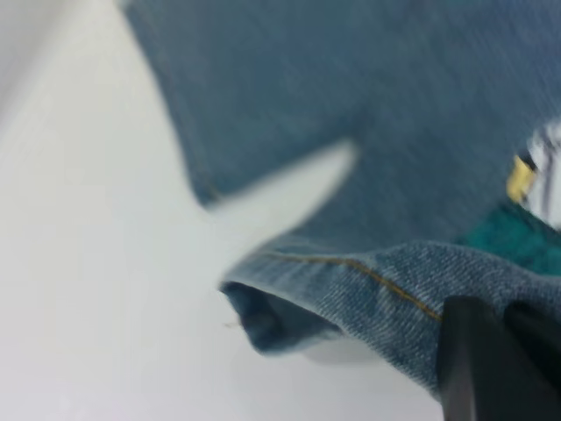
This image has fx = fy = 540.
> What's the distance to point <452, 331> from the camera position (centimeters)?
11.2
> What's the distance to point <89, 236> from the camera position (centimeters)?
39.3
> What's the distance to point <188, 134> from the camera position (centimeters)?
36.5
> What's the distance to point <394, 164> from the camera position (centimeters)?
29.2
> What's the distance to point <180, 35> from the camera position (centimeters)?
37.9
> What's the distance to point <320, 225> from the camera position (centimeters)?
30.9
